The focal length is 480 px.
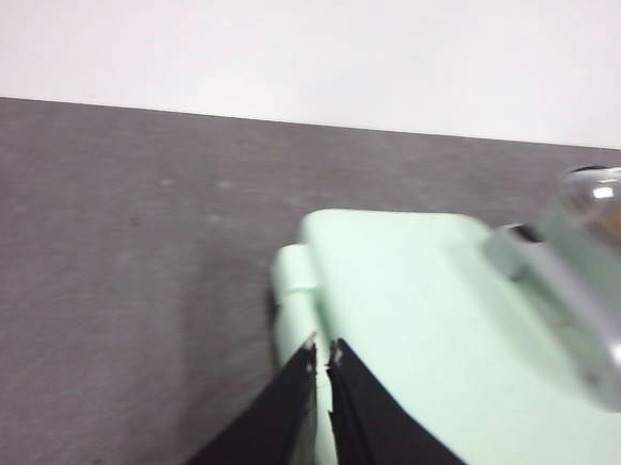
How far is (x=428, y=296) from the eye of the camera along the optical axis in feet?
1.046

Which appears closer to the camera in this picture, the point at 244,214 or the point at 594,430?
the point at 594,430

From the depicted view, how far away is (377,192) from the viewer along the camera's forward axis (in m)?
0.613

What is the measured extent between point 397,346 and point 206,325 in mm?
173

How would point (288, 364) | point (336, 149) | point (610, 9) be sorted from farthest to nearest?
point (610, 9), point (336, 149), point (288, 364)

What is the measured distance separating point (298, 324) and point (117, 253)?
216 mm

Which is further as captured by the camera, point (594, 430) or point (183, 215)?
point (183, 215)

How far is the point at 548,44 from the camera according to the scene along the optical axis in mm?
763

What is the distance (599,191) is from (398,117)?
1.432ft

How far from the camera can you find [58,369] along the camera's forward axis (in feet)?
1.092

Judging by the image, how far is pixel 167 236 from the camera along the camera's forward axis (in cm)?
46.8

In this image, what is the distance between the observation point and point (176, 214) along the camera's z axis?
1.642ft

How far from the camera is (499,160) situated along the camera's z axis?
76.7 centimetres

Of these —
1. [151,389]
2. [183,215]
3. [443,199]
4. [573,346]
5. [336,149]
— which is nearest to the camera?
[573,346]

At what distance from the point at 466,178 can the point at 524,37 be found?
0.255m

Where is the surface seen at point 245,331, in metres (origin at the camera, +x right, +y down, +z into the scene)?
(-0.052, 0.079, 0.387)

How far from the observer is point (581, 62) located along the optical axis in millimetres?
795

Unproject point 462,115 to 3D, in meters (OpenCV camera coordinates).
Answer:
(0.255, -0.197, 0.809)

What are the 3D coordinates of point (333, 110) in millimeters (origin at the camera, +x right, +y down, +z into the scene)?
(37, -191, 754)

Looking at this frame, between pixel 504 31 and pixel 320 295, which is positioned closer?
pixel 320 295

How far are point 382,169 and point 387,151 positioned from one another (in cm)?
6.4

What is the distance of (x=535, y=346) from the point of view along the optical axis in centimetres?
29.3

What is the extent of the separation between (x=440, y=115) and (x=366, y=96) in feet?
0.450
